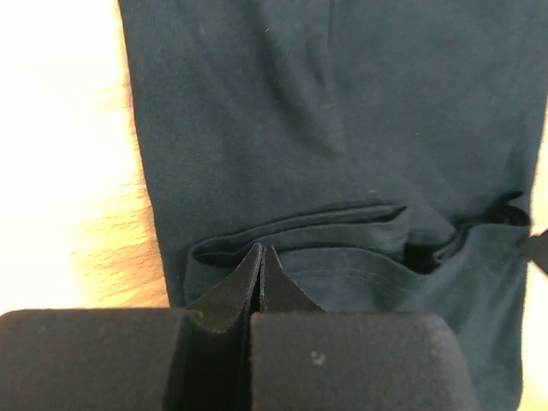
Who is nearer to the camera, the spot at (455, 265) or the spot at (253, 61)? Tell me briefly.

Looks like the spot at (253, 61).

closer one? the spot at (505, 387) / the spot at (327, 47)
Tell me briefly.

Closer: the spot at (327, 47)

From the camera, how far is the spot at (440, 239)? Tell me briefly.

Approximately 20.8 cm.

Does the spot at (264, 14) or the spot at (520, 210) sit farther from the camera? Answer in a sentence.

The spot at (520, 210), it's more distant.

How far is the spot at (327, 47) to the spot at (253, 61)? Answer in a sentence.

The distance is about 3.8 cm.

